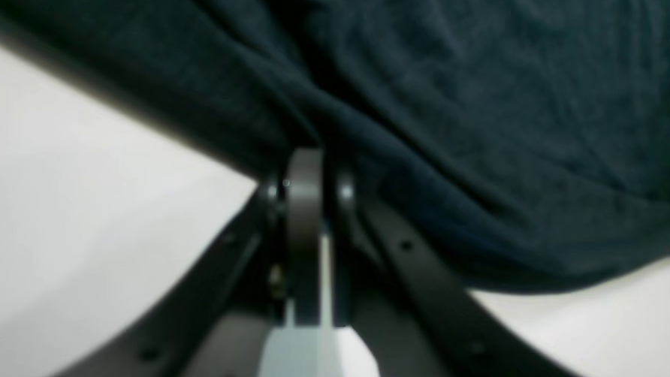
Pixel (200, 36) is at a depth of 11.3 cm.
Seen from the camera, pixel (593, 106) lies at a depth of 21.8 cm.
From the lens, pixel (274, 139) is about 12.1 cm away.
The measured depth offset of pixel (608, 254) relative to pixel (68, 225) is 10.6 cm.
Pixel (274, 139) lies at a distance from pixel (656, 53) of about 25.5 cm.
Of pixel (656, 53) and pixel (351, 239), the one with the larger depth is pixel (656, 53).
